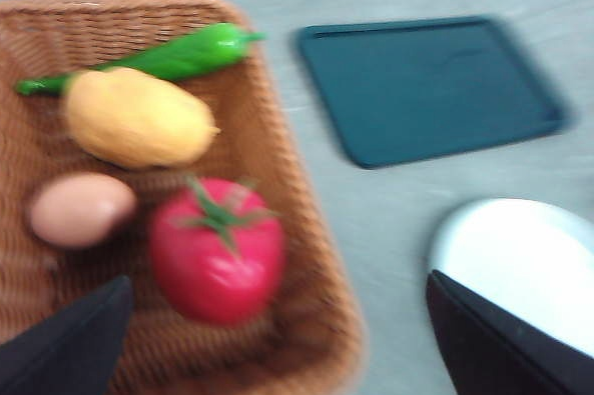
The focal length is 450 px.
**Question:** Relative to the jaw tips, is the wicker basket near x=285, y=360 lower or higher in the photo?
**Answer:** The wicker basket near x=285, y=360 is lower in the photo.

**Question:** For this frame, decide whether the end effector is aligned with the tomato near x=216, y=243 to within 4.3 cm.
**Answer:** Nope

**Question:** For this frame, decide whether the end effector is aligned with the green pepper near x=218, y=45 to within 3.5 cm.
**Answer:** Nope

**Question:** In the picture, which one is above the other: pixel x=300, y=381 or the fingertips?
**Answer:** The fingertips appear above pixel x=300, y=381 in the picture.

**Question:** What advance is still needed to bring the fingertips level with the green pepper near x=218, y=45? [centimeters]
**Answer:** Still 22.8 cm.

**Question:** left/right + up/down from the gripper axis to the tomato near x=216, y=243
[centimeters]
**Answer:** To center the tomato near x=216, y=243 on the tool axis, the gripper moves 3.5 cm left and 4.6 cm down.

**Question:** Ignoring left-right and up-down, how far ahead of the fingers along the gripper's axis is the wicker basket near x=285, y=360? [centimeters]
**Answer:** About 10.6 cm along the axis.

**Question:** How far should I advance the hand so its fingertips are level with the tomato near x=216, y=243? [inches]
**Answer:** Roughly 4.2 in.

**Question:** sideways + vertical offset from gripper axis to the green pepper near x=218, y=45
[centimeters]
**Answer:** It's 4.5 cm left and 4.5 cm up in the gripper's frame.

